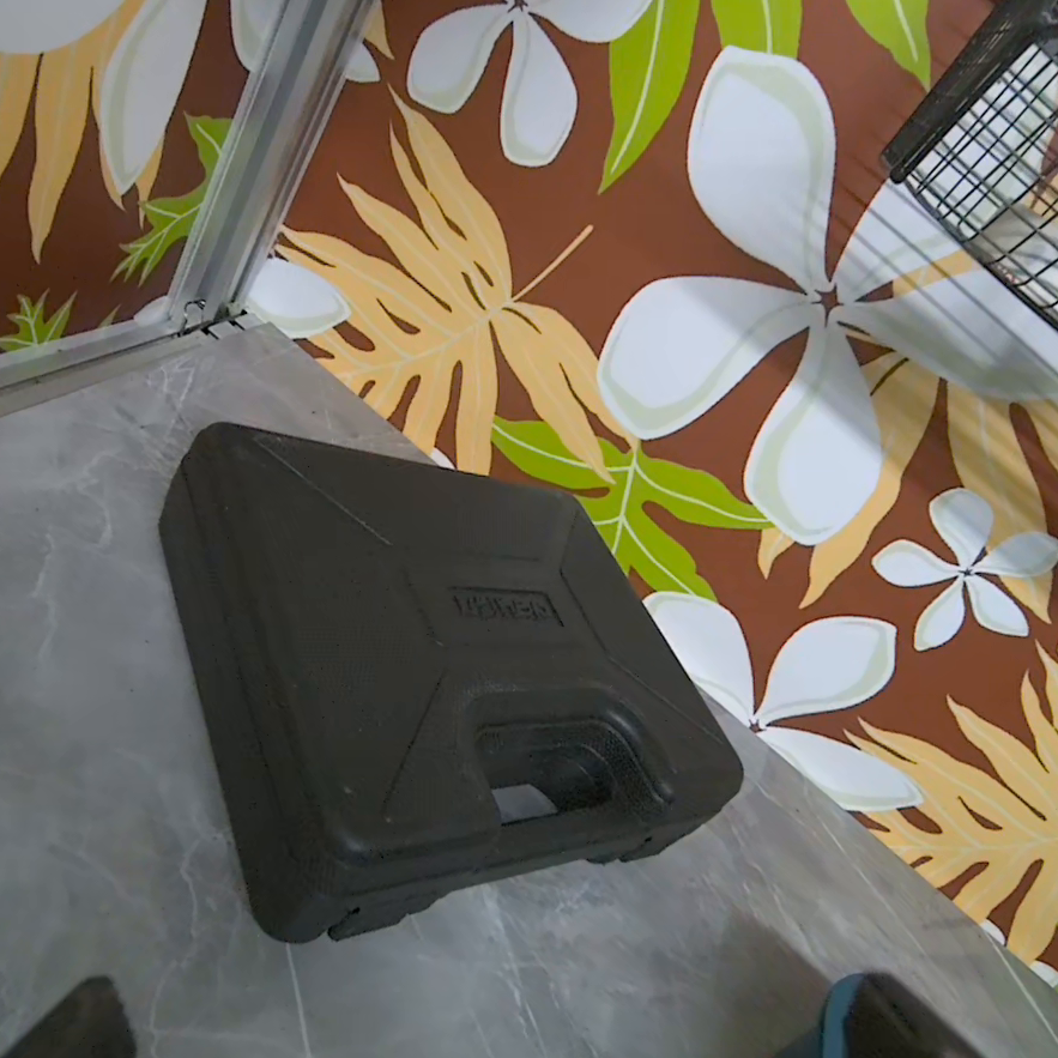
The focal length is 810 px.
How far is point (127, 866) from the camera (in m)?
0.258
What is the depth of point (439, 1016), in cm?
28.5
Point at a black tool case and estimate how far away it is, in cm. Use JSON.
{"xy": [454, 709], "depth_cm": 28.9}
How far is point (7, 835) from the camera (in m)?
0.245
